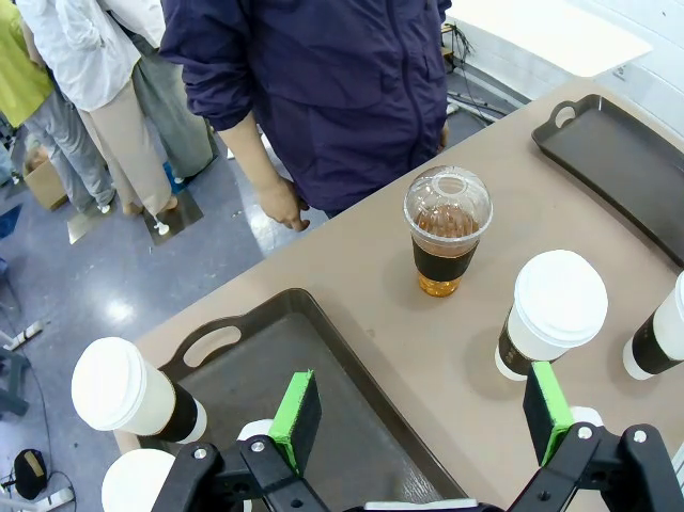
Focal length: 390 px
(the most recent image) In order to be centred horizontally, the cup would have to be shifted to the left.
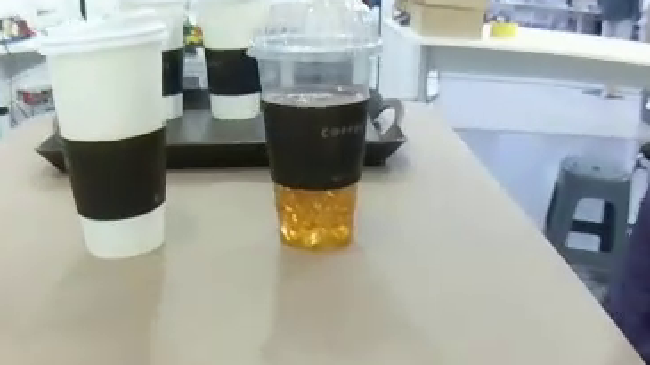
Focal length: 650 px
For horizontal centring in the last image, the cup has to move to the right.
